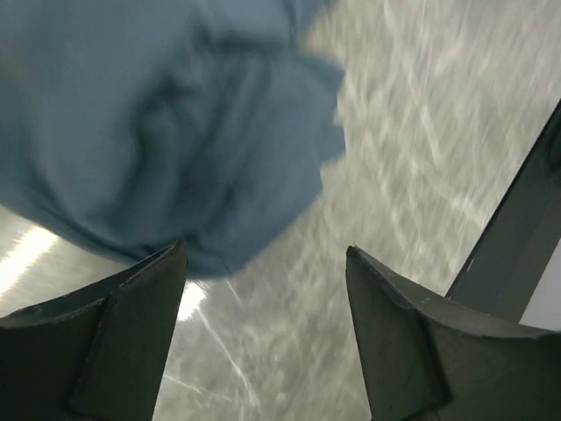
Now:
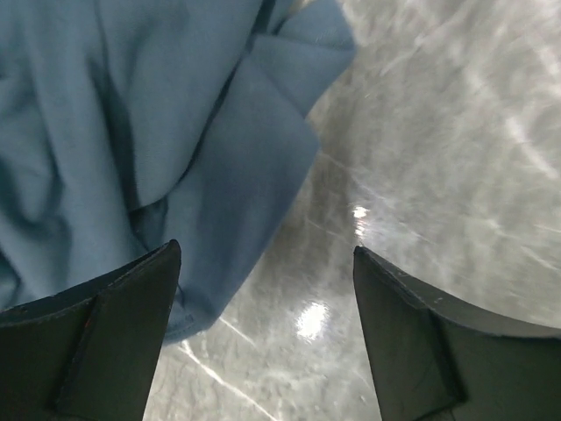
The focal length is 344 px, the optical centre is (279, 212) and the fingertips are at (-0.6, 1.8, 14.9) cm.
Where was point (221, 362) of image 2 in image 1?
[213, 312]
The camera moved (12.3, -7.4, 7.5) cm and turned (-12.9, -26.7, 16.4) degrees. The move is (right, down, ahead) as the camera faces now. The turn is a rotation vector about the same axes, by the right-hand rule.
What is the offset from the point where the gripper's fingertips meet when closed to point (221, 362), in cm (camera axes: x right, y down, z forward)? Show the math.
In image 1: (213, 312)
Lens distortion: small
Corrected for the turn = (213, 312) rotated by (12.9, 26.7, -16.4) degrees = (395, 225)
Parallax in x = 395 - 221 = 174 px
Pixels from centre = 395 - 279 = 116 px
Depth = (focal length * move right - pixels from centre * move ahead) / parallax = (344 * 12.3 - 116 * 7.5) / 174 = (4231.2 - 870) / 174 = 3361.2 / 174 = 19.3 cm
Right of the camera = (x - centre x) * depth / focal length = (221 - 279) * 19.3 / 344 = -3.3 cm
Down from the camera = (y - centre y) * depth / focal length = (362 - 212) * 19.3 / 344 = 8.4 cm
From the fingertips = (right, down, depth) - fingertips = (-3.3, 8.4, 19.3) - (-0.6, 1.8, 14.9) = (-2.7, 6.6, 4.4) cm
Between the fingers? no
